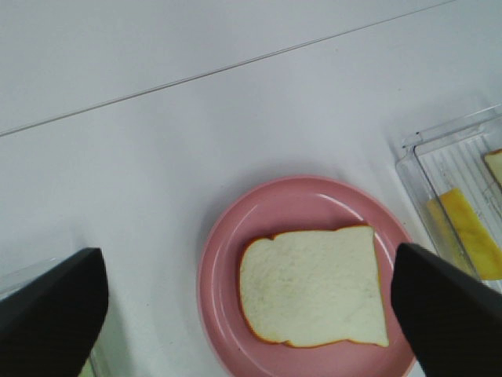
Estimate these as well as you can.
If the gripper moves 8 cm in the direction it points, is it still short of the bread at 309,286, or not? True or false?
True.
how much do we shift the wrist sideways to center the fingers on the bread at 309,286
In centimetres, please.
Right: 5.6 cm.
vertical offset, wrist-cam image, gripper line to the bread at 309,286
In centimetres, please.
Down: 14.7 cm.
